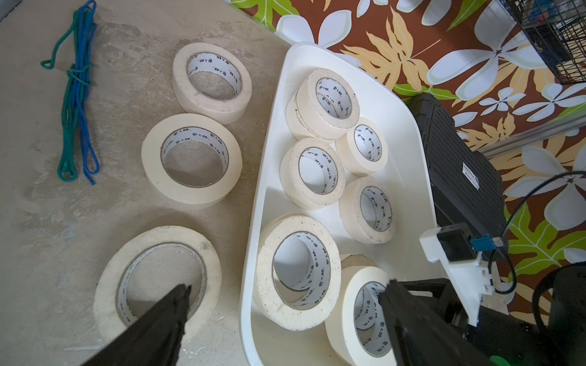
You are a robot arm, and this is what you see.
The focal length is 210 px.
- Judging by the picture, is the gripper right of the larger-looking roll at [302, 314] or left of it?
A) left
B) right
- A)
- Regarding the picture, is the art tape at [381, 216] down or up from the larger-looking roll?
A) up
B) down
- A)
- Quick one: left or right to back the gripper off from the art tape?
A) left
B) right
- A)
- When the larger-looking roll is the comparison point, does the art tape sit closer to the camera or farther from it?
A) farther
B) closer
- A)
